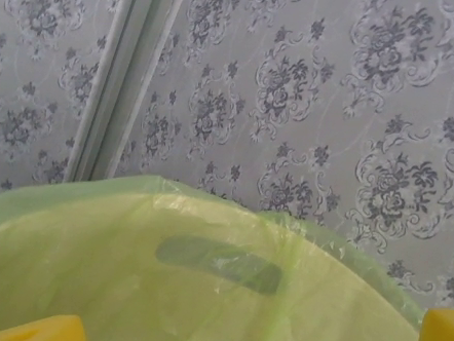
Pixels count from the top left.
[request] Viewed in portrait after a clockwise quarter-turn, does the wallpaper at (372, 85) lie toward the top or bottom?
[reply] Bottom
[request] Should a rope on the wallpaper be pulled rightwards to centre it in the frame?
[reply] No
